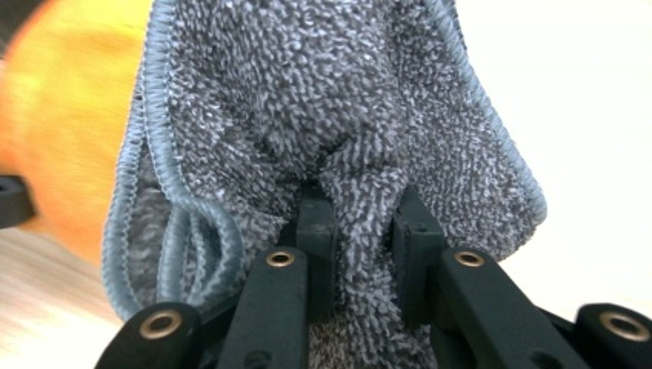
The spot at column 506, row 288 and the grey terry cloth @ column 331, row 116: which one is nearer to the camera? The spot at column 506, row 288
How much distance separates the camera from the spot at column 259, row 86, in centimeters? 8.4 cm
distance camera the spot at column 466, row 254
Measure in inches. 2.8 in
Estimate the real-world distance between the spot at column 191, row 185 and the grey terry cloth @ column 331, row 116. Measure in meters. 0.040 m
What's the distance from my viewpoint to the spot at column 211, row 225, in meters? 0.086 m
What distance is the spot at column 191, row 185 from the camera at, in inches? 3.3 in
